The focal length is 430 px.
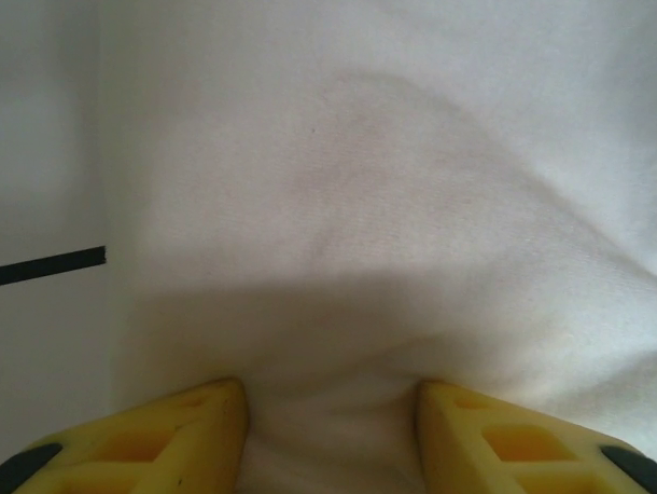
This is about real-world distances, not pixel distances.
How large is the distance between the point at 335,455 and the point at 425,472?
0.019 meters

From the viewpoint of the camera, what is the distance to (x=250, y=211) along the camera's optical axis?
90 millimetres

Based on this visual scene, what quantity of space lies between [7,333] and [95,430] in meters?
0.038

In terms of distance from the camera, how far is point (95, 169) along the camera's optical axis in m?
0.094

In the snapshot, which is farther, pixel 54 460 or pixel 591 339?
pixel 591 339

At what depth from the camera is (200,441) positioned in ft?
0.220

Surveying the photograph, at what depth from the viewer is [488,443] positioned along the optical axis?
66 millimetres

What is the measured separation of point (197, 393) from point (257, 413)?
14 millimetres

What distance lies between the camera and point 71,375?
0.090 metres

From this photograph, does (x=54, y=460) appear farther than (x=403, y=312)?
No

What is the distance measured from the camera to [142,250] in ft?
0.286

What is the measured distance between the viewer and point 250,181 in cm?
9.1

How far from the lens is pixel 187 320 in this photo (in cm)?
8.8

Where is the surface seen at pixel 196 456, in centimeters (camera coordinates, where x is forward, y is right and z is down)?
(6.5, -2.0, 3.2)

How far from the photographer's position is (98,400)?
91 mm

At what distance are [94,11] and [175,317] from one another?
0.072 meters

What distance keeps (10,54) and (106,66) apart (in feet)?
0.068

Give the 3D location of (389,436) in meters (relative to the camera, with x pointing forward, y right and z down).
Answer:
(0.092, 0.013, 0.041)

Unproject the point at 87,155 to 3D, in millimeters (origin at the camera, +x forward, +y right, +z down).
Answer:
(94, -54, -20)

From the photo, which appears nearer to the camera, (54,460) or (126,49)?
(54,460)
